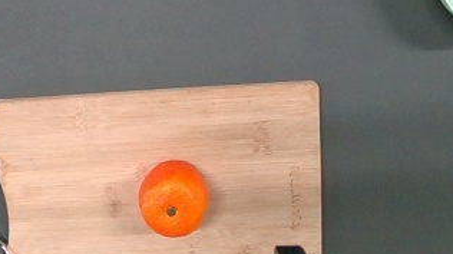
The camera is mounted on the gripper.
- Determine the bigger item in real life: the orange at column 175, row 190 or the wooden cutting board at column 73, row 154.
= wooden cutting board
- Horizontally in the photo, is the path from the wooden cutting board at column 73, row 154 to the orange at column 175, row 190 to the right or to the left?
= right
